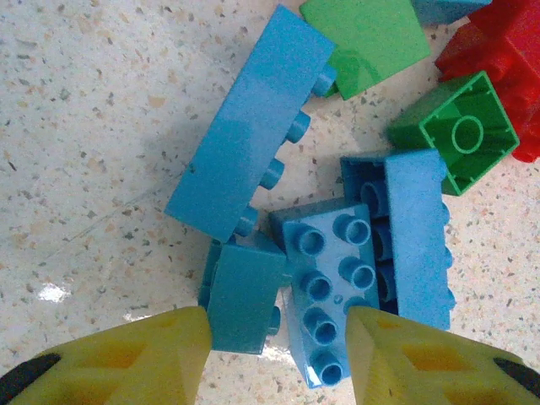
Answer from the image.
If a flashlight at the upside-down blue brick at x=405, y=236 were aimed straight at the small blue brick at x=245, y=295, which way across the photo would its beam point, right or left?
Answer: left
Compared with the upside-down blue brick at x=405, y=236, does the long blue brick at x=249, y=139 have more room between it and the photo's bottom edge?
Answer: yes
If the photo were rotated 180 degrees, which side of the small blue brick at x=245, y=295 would the upside-down blue brick at x=405, y=236 be on, left or right?
Answer: left
